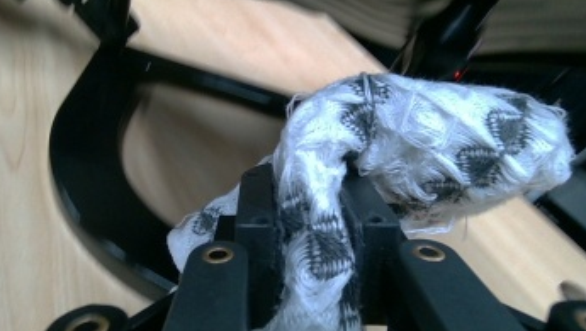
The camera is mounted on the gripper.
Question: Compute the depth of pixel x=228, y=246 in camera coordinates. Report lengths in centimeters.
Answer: Estimated at 7.0 centimeters.

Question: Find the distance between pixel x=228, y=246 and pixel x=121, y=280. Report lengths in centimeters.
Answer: Somewhere around 14.1 centimeters.

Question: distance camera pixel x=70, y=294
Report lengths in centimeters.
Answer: About 16.7 centimeters.

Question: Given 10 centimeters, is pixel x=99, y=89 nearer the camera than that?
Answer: no

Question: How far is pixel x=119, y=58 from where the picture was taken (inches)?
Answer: The camera is 11.7 inches from pixel x=119, y=58.

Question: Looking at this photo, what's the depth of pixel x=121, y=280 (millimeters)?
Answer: 181 millimeters from the camera.

